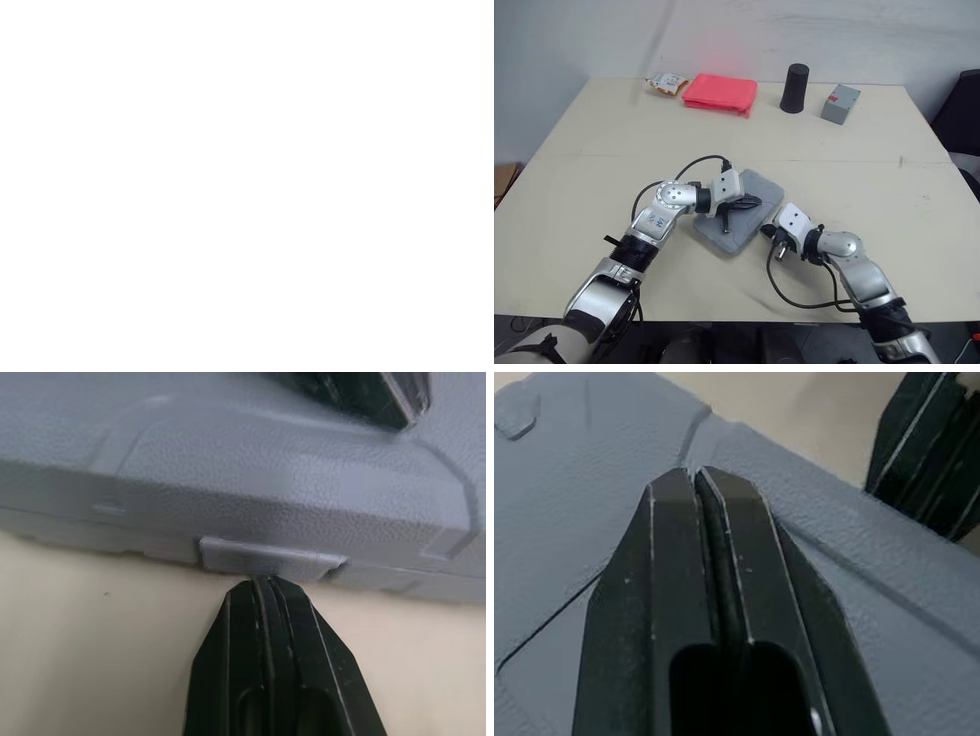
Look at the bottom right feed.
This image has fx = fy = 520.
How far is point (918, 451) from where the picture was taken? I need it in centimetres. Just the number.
12.0
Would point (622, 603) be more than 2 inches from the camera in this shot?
yes
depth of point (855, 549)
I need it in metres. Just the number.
0.106
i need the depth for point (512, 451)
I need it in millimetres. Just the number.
125
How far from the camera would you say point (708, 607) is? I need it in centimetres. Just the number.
6.2
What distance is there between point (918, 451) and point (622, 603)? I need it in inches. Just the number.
3.3
